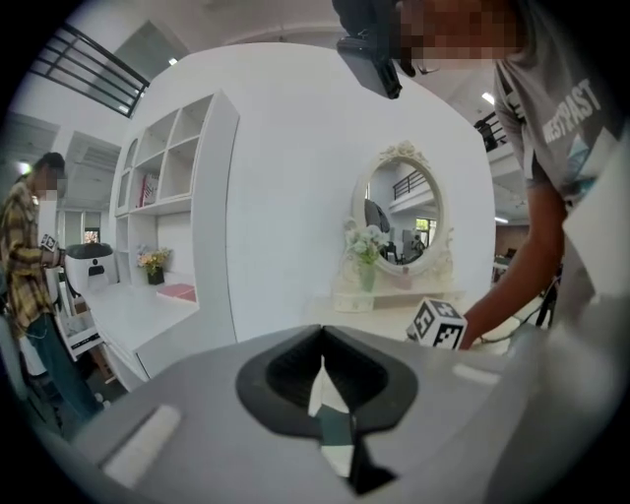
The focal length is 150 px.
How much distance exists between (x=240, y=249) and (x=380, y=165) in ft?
2.27

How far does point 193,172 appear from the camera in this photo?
524 mm

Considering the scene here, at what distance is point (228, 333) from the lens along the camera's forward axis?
0.69 meters

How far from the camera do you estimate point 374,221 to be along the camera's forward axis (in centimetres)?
57.0

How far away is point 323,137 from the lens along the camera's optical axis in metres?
0.52

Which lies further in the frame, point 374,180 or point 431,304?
point 374,180

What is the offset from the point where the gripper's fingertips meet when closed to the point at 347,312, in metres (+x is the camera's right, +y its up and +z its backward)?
(0.110, -0.163, -0.416)

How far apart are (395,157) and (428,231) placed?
36.2 cm

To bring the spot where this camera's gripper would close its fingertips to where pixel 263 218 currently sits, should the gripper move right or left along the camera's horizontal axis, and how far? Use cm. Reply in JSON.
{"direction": "left", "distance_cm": 22.4}

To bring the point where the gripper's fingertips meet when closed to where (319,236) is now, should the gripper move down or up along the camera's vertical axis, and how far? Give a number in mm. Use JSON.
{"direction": "up", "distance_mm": 123}

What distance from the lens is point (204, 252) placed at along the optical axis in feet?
1.92

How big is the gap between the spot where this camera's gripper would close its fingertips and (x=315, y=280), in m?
0.49

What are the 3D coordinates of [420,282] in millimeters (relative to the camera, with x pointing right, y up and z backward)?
(475, -125, -589)

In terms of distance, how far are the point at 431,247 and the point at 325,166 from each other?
1.937ft

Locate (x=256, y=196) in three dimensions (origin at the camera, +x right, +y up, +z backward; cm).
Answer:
(-24.8, 24.1, -56.6)

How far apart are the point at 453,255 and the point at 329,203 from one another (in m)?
0.65

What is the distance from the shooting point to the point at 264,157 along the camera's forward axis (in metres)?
0.54

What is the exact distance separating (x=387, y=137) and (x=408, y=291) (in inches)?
26.52

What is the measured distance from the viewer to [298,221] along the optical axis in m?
0.57

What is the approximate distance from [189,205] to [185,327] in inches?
23.32

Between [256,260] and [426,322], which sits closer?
[426,322]

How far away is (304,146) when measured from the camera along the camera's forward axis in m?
0.53

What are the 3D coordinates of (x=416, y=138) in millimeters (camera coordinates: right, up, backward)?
(462, 537, -500)

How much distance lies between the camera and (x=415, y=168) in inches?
21.26

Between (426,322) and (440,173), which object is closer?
(426,322)
